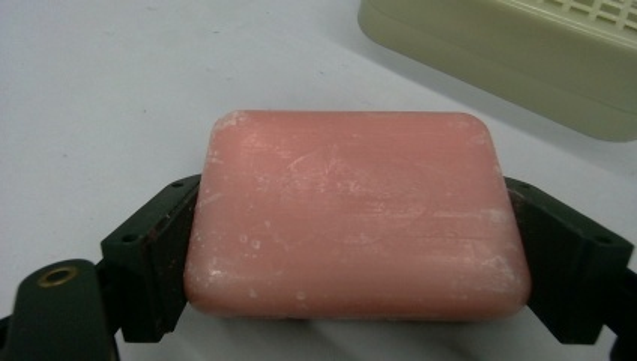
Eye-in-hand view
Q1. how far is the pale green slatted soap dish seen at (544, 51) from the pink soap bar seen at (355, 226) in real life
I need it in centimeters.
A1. 9.3 centimeters.

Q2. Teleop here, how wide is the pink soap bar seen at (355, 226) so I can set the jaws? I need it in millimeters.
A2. 47 millimeters.

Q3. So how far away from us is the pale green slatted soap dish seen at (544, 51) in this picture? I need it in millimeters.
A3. 107 millimeters.

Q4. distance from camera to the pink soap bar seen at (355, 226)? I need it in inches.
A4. 2.7 inches.

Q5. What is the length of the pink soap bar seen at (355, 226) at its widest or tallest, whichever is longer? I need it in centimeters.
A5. 6.9 centimeters.

